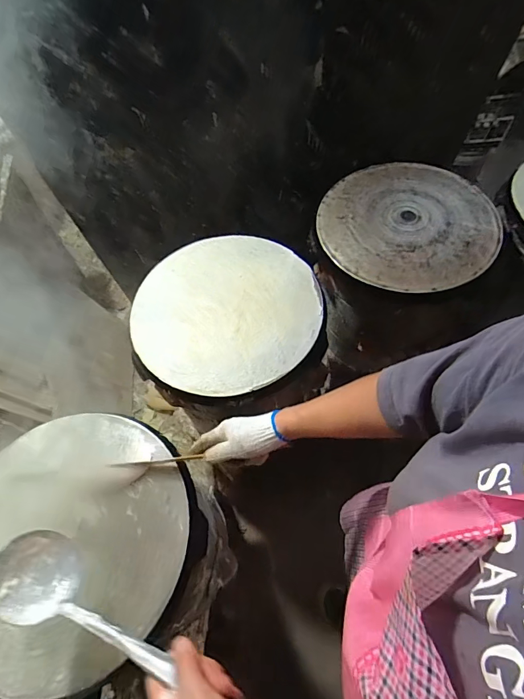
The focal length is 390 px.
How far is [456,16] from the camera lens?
1.040m

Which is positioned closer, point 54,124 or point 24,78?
point 24,78

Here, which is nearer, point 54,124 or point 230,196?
point 54,124

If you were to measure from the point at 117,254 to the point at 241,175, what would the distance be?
0.536m

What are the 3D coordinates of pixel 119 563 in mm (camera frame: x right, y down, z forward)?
(-207, 311, 566)

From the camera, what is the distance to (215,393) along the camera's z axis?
0.707 metres

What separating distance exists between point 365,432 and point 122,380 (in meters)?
1.290

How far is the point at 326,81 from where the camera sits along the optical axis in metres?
1.060

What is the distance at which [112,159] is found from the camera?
3.630 feet

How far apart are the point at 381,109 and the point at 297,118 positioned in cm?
36.6

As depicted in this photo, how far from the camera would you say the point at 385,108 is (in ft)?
4.260

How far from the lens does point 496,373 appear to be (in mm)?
325

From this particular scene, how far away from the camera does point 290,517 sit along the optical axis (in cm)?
137.8

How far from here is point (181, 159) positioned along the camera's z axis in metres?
1.170

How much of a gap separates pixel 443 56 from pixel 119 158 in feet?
3.331

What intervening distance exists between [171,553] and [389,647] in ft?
1.379

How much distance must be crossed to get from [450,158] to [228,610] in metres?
1.942

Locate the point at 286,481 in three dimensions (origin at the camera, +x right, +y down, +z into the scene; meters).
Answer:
(0.087, 0.476, 1.401)

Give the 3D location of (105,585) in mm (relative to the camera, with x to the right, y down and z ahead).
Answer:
(-220, 332, 547)

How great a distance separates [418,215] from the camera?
84.9 cm

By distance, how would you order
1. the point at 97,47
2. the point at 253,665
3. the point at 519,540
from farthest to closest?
1. the point at 253,665
2. the point at 97,47
3. the point at 519,540

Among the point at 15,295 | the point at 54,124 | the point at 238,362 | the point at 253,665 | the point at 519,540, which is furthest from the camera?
the point at 15,295

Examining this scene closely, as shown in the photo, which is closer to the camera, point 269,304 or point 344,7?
point 269,304
